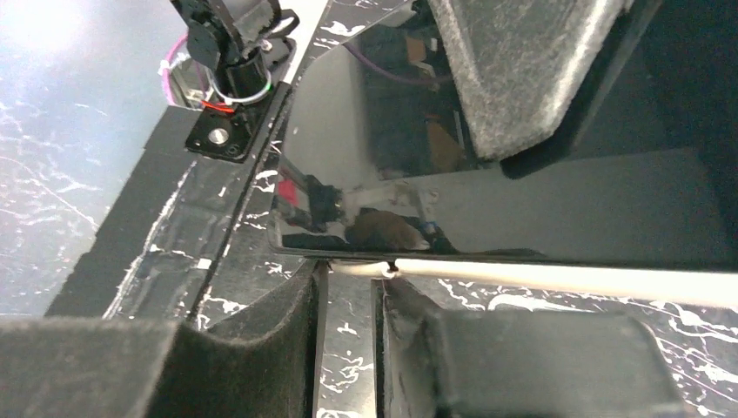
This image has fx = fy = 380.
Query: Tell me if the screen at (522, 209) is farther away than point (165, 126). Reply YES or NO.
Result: NO
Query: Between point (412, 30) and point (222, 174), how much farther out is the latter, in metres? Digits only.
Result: 0.307
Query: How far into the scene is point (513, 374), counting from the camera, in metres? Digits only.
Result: 0.031
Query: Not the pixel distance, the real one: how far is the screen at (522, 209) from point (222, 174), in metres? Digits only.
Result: 0.387
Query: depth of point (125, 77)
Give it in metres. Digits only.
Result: 0.455
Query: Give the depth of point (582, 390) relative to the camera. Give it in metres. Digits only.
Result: 0.030
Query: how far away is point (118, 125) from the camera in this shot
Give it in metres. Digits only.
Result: 0.421
